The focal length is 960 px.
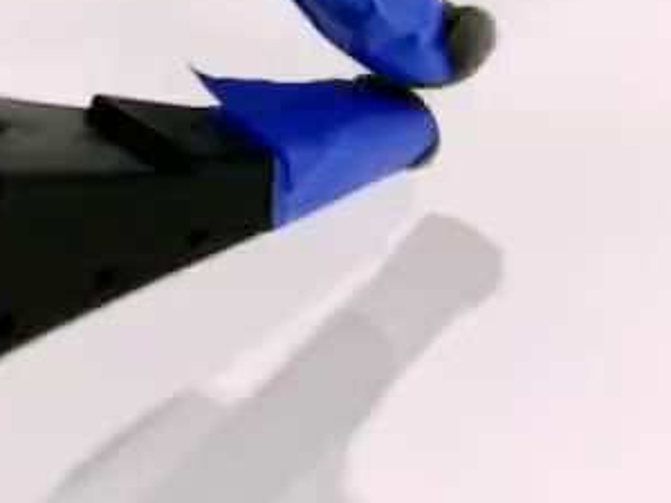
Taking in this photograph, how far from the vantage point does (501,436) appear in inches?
5.18

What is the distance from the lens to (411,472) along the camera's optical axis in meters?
0.136

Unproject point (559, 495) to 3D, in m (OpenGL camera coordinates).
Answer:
(0.028, -0.034, -0.123)

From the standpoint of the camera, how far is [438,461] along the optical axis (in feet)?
0.442

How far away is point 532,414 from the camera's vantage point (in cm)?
13.1

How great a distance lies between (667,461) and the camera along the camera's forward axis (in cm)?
11.8

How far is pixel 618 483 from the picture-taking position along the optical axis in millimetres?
120

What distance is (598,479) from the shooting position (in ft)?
0.398

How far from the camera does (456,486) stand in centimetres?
13.1

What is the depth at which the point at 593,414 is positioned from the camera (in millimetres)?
127
